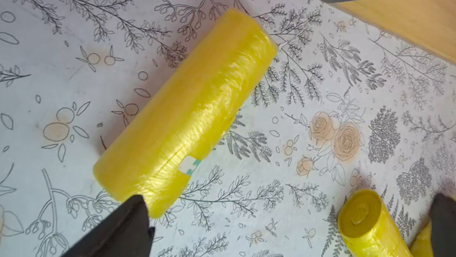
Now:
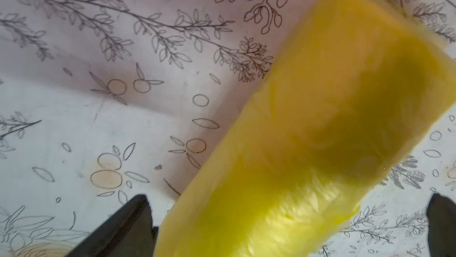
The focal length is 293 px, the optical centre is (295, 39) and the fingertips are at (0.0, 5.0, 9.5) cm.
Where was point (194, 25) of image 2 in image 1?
[151, 30]
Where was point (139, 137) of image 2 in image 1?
[95, 97]
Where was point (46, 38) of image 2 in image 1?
[63, 21]
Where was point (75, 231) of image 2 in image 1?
[3, 187]
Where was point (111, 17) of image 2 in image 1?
[107, 17]
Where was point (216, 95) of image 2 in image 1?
[152, 73]
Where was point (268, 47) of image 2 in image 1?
[187, 49]
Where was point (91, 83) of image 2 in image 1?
[78, 53]
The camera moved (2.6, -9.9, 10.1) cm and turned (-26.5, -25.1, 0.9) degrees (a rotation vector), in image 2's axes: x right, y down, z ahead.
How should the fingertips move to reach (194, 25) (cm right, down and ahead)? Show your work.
Match in image 1: (151, 30)
Lens distortion: small
Without the rotation = (151, 30) rotated by (26.5, 25.1, -0.9) degrees = (282, -110)
Disparity in y = -110 − 25 = -135 px
Pixels from centre = -110 − 39 = -149 px
Depth = (focal length × move down − pixels from centre × move ahead) / disparity = (293 × (-9.9) − (-149) × 10.1) / (-135) = (-2900.7 − (-1504.9)) / (-135) = -1395.8 / (-135) = 10.3 cm
Right of the camera = (x − centre x) × depth / focal length = (194 − 295) × 10.3 / 293 = -3.6 cm
Down from the camera = (y − centre y) × depth / focal length = (25 − 39) × 10.3 / 293 = -0.5 cm
From the fingertips = (right, down, depth) − fingertips = (-3.6, -0.5, 10.3) − (0.0, 5.0, 9.5) = (-3.6, -5.5, 0.8) cm
Between the fingers? no
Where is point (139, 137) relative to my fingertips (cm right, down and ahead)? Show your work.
Match in image 1: (95, 97)
Lens distortion: small
Without the rotation = (95, 97) rotated by (26.5, 25.1, -0.9) degrees = (247, -40)
Disparity in y = -40 − 137 = -177 px
Pixels from centre = -40 − 39 = -79 px
Depth = (focal length × move down − pixels from centre × move ahead) / disparity = (293 × (-9.9) − (-79) × 10.1) / (-177) = (-2900.7 − (-797.9)) / (-177) = -2102.8 / (-177) = 11.9 cm
Right of the camera ≈ -6.3 cm
Down from the camera ≈ 3.7 cm
From the fingertips = (right, down, depth) − fingertips = (-6.3, 3.7, 11.9) − (0.0, 5.0, 9.5) = (-6.3, -1.3, 2.4) cm
Between the fingers? no
